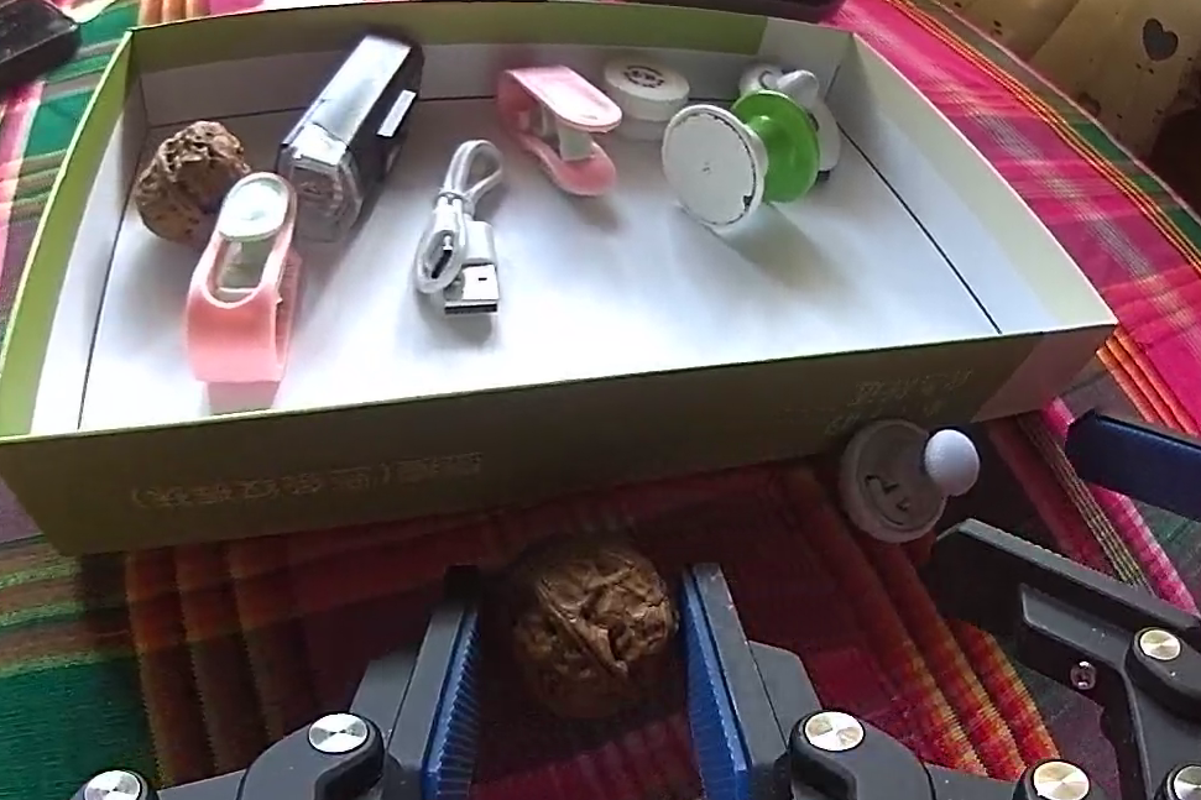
Prompt: What's the depth to the ball knob @ <906, 484>?
Response: Roughly 5.5 inches.

Prompt: In the real world, how wide is the brown walnut @ <596, 623>?
Response: Around 1.0 inches across.

Prompt: So how far away from us is the brown walnut @ <596, 623> in this picture?
Response: Estimated at 4.1 inches.

Prompt: Report the point-to-point distance between the ball knob @ <906, 484> and the green-rimmed box @ <285, 463>.
Response: Roughly 4.4 inches in a straight line.

